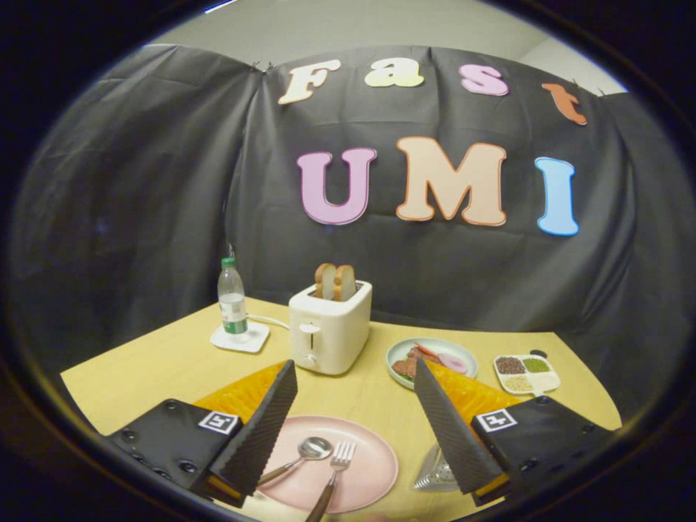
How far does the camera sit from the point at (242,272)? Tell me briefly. The camera sees the point at (242,272) at a depth of 36.6 inches.
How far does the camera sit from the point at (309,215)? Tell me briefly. The camera sees the point at (309,215) at a depth of 31.6 inches.
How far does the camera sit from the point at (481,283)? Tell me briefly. The camera sees the point at (481,283) at a depth of 25.4 inches.
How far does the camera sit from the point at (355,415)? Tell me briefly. The camera sees the point at (355,415) at a depth of 12.3 inches.
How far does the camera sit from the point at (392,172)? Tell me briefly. The camera sees the point at (392,172) at a depth of 26.8 inches.
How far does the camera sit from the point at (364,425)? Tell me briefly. The camera sees the point at (364,425) at a depth of 11.4 inches.
